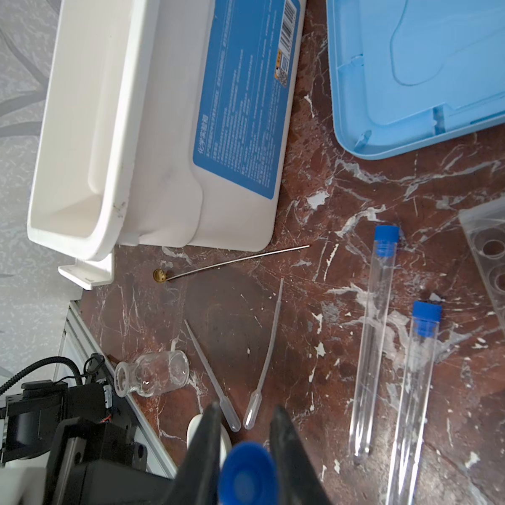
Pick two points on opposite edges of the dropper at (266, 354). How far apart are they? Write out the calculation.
True size ~ 12.4 cm
Opposite edges: (247, 428), (281, 302)
Size in pixels = sqrt((281 - 247)**2 + (428 - 302)**2) = 131 px
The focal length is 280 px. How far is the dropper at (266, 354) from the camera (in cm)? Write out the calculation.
Depth = focal length * true size / size in pixels = 280 * 12.4 / 131 = 26.5 cm
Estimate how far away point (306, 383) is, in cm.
24.7
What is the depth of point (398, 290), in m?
0.207
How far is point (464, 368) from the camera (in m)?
0.176
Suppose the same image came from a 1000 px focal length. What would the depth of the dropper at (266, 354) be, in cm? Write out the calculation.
Depth = focal length * true size / size in pixels = 1000 * 12.4 / 131 = 94.7 cm
